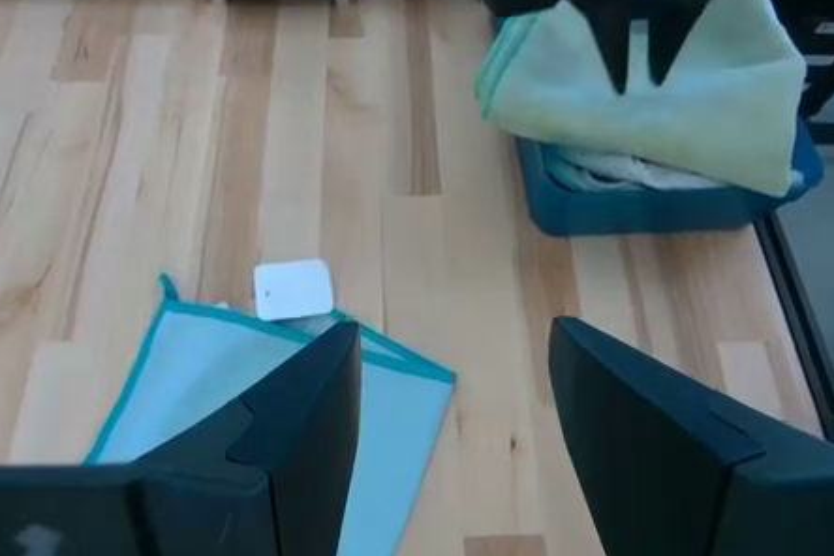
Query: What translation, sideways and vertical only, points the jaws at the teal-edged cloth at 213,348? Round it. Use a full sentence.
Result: Centering the claw on the teal-edged cloth means moving it 5 inches left and 5 inches down.
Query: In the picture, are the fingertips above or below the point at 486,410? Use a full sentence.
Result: In the picture, the fingertips are above the point at 486,410.
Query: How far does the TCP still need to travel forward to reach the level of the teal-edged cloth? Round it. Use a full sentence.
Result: The gripper's remaining advance to be level with the teal-edged cloth is 9 inches.
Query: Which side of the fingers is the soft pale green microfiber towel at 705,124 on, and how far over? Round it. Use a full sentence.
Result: Measured left/right from the fingertips, the soft pale green microfiber towel at 705,124 sits 7 inches right.
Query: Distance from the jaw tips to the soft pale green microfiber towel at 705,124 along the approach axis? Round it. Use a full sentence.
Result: Moving straight along its axis, the tool tip reaches the level of the soft pale green microfiber towel at 705,124 after 11 inches.
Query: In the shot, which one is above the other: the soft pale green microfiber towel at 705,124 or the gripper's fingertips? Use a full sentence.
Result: The soft pale green microfiber towel at 705,124 appears above the gripper's fingertips in the shot.
